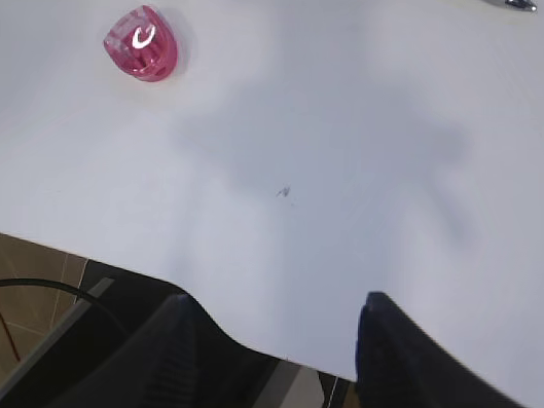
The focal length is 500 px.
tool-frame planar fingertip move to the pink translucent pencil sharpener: Left by 7.2 cm, then up by 3.4 cm.
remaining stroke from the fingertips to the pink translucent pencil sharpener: 21.1 cm.
